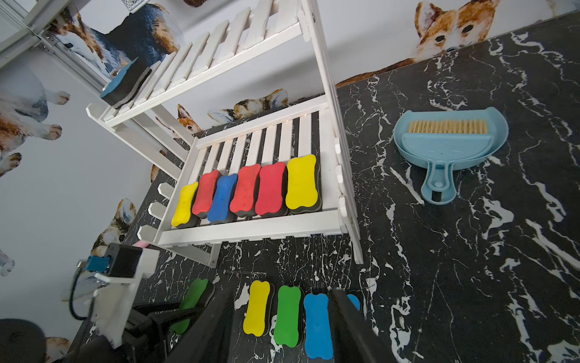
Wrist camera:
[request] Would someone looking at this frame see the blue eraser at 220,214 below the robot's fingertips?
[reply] no
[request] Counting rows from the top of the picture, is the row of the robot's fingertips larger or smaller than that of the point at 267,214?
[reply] larger
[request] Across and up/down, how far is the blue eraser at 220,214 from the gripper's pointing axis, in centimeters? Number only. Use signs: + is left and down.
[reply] (+8.3, +6.8)
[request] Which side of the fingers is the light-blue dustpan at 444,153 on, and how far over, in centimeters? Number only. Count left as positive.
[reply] -25.2
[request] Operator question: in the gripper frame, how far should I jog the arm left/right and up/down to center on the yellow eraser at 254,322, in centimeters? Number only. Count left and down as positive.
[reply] (+4.2, +23.0)
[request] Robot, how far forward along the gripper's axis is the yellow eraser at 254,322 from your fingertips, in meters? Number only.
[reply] 0.129
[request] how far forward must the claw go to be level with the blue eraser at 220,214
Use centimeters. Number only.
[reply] 16.2
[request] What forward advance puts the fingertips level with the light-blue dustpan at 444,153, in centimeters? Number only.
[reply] 24.3
